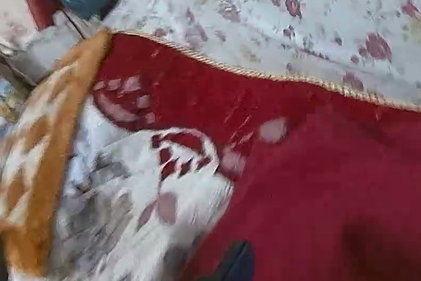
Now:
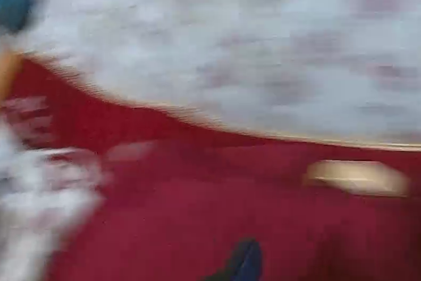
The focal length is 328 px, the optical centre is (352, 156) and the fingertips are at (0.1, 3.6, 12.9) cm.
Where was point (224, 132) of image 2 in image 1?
[390, 107]
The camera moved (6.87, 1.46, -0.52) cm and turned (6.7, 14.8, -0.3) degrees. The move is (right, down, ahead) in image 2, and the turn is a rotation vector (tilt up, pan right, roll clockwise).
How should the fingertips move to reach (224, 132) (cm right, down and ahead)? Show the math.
Same point in image 1: (390, 107)
Lens distortion: too large to triangulate
Depth by eye ≈ 30.2 cm
Right of the camera ≈ -12.5 cm
Down from the camera ≈ -2.4 cm
Offset = (right, down, depth) - fingertips = (-12.5, -2.4, 30.2) - (0.1, 3.6, 12.9) = (-12.6, -6.0, 17.3) cm
Would the fingertips close on that exact spot? no
